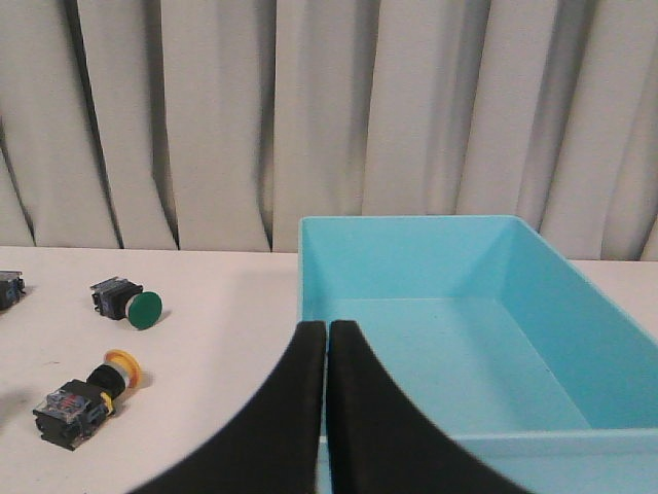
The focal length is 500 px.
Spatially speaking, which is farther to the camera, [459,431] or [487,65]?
[487,65]

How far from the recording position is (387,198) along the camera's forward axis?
25.58 inches

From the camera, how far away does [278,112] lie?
602 millimetres

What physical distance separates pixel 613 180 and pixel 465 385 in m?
0.351

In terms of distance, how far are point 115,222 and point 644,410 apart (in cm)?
62.4

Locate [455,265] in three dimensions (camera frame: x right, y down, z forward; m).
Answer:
(0.145, 0.033, 0.563)

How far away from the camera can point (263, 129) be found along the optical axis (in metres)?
0.629

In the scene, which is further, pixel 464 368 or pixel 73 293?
pixel 73 293

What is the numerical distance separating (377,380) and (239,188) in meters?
0.578

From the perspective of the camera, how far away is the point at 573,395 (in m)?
0.413

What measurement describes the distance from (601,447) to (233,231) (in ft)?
1.669

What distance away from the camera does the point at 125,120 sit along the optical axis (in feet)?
1.969

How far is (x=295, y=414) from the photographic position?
75mm

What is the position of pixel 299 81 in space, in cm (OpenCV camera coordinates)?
(-3.0, -17.4, 57.7)

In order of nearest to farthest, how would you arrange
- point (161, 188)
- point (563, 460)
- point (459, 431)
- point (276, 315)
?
point (563, 460), point (459, 431), point (276, 315), point (161, 188)

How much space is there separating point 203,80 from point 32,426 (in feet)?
1.251

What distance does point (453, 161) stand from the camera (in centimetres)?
64.9

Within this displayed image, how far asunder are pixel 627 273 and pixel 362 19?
465 mm

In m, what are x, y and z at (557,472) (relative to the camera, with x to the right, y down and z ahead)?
(0.121, 0.124, 0.267)

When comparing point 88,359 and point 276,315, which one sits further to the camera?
point 276,315

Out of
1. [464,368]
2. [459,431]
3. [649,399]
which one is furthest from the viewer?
[464,368]

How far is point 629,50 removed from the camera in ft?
1.818

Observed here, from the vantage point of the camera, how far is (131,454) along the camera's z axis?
0.377 m
